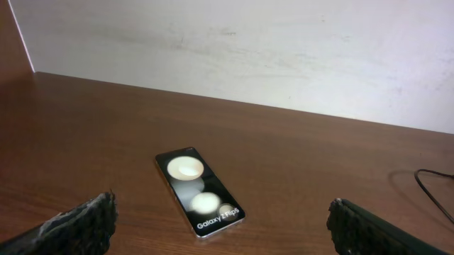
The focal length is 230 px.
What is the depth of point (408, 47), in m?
0.529
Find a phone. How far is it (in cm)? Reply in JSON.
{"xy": [211, 208], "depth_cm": 30.3}
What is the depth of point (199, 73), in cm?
59.6
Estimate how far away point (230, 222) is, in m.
0.290
